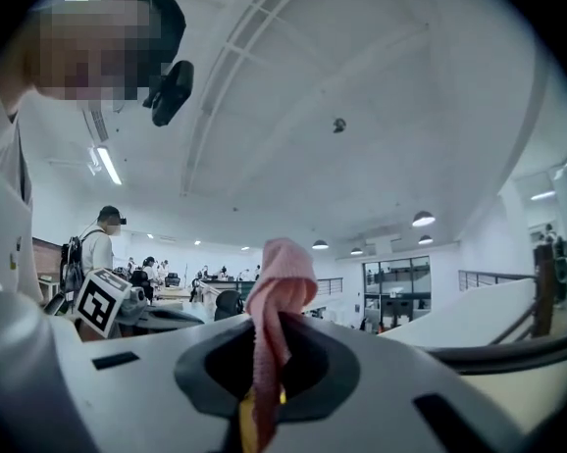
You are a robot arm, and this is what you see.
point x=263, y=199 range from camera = 4.16 m
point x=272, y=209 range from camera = 4.60 m
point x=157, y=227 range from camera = 3.12 m
